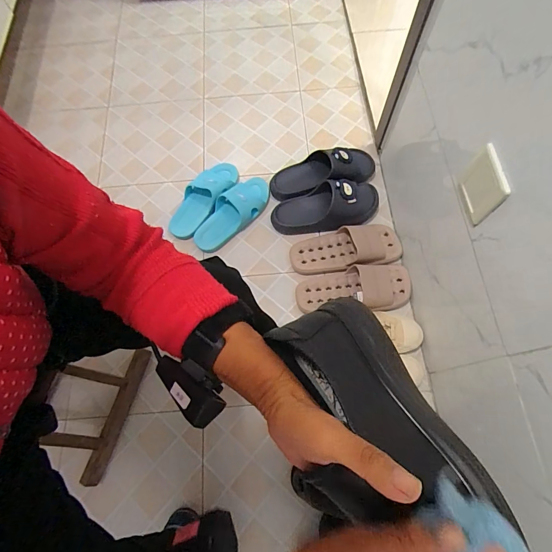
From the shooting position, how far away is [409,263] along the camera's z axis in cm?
82.9

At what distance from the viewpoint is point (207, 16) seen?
1317 mm

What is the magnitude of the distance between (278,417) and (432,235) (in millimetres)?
779

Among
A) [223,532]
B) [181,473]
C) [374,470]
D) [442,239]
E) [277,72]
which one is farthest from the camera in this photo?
[277,72]

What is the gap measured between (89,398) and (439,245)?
0.916 metres

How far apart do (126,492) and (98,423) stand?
0.164 m

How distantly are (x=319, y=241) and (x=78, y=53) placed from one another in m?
1.232

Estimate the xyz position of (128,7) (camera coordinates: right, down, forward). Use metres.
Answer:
(-0.618, -1.123, 1.418)

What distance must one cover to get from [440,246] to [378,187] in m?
0.230

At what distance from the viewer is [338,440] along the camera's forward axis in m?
0.203

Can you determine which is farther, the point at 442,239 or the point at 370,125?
the point at 370,125

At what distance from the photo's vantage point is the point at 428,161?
873 millimetres

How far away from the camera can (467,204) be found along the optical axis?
53.0 centimetres

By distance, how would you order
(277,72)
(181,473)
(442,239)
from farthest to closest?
(277,72), (442,239), (181,473)

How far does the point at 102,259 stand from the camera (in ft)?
0.928

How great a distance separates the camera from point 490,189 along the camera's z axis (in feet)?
1.559

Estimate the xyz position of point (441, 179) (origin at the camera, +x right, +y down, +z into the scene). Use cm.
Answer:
(41.9, -24.4, 85.7)

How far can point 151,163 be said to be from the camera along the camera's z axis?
104.9 centimetres

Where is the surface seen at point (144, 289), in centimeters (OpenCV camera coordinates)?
(-11.7, 1.2, 30.1)

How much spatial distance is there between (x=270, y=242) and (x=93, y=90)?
2.976 feet

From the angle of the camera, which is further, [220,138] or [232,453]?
[220,138]

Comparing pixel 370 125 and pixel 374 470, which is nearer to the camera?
pixel 374 470

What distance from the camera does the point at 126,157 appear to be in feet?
3.469
